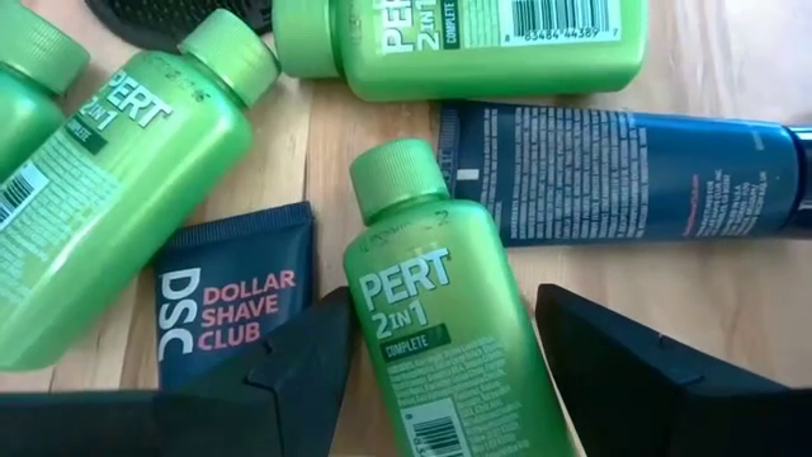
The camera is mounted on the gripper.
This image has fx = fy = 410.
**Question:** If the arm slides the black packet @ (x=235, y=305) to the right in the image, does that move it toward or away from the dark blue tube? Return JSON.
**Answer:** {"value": "toward"}

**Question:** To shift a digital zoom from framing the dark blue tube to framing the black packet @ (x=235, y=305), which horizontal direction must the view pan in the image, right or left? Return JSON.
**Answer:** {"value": "left"}

